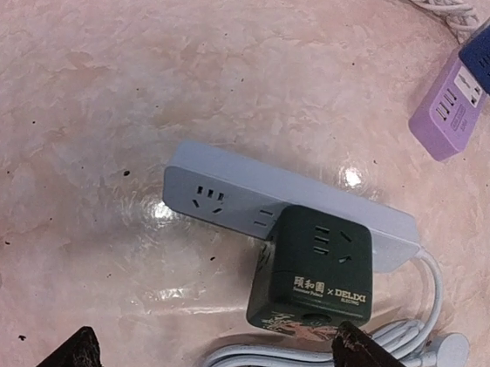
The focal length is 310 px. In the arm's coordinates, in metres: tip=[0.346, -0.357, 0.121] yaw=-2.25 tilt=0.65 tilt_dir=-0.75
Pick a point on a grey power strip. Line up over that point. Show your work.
Grey power strip: at (231, 190)
Where the gripper would land: (206, 295)
Offset right in the image ≈ 0.014 m
Offset up in the image ≈ 0.064 m
Image right, in the arm's axes = (cos(yaw), sin(yaw)) = (cos(-2.25), sin(-2.25)) = (-0.628, -0.778)
Image up, in the arm's axes = (-sin(yaw), cos(yaw)) = (0.778, -0.628)
Move = offset right · image right + offset up · image up = 0.014 · (-0.628, -0.778) + 0.064 · (0.778, -0.628) = (0.041, -0.051) m
Goal = tip + move = (0.346, -0.357) + (0.041, -0.051) = (0.387, -0.408) m
Length of the move = √(0.041² + (-0.051)²) = 0.065 m
Lined up already (within 0.02 m)? 0.065 ≥ 0.02, so no
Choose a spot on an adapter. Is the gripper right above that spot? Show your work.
Adapter: at (312, 279)
Where the gripper would land: (206, 295)
Offset right in the image ≈ 0.051 m
Offset up in the image ≈ 0.014 m
Image right, in the arm's axes = (cos(yaw), sin(yaw)) = (cos(-2.25), sin(-2.25)) = (-0.628, -0.778)
Image up, in the arm's axes = (-sin(yaw), cos(yaw)) = (0.778, -0.628)
Move = offset right · image right + offset up · image up = 0.051 · (-0.628, -0.778) + 0.014 · (0.778, -0.628) = (-0.021, -0.048) m
Goal = tip + move = (0.346, -0.357) + (-0.021, -0.048) = (0.325, -0.405) m
Length of the move = √((-0.021)² + (-0.048)²) = 0.052 m
Lined up (within 0.02 m)? 0.052 ≥ 0.02, so no
